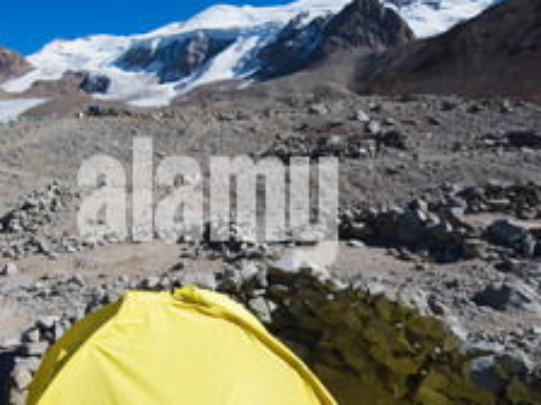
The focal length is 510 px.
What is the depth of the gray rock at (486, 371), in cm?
442.6
